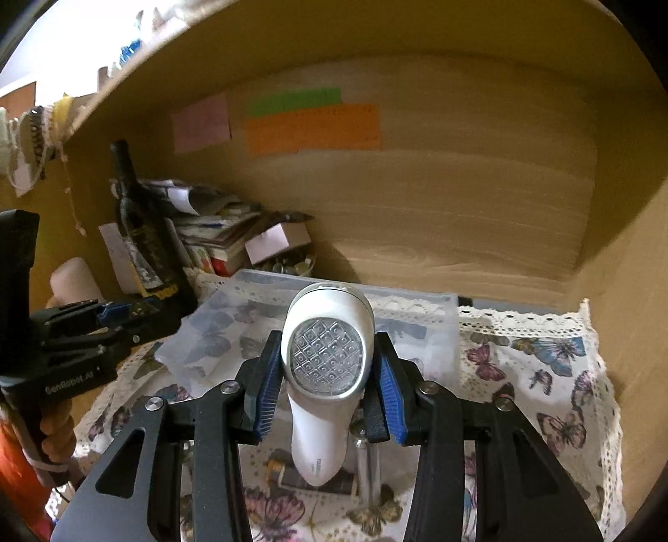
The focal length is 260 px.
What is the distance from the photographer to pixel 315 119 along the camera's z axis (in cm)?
30.2

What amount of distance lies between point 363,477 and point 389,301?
22.0 centimetres

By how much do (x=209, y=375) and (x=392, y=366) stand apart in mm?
249

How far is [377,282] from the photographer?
408mm

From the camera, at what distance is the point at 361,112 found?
0.909ft

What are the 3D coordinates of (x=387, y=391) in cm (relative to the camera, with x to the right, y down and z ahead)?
(2.1, 4.0, 8.2)

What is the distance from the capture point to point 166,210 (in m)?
0.32

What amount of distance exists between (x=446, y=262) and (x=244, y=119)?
1.228 ft

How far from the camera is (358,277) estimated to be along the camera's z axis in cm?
41.5

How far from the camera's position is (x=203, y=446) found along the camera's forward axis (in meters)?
0.05

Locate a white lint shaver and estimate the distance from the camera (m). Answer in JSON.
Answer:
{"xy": [326, 363], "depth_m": 0.096}

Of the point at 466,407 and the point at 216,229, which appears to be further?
the point at 216,229

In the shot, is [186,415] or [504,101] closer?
[186,415]

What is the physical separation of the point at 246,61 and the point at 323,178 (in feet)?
0.65

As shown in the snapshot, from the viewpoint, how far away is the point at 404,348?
0.916ft

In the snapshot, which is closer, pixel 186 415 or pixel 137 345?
pixel 186 415

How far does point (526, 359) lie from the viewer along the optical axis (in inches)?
8.89

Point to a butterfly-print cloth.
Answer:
[543, 375]

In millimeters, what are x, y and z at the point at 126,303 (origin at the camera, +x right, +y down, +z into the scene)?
(-158, 21, 157)
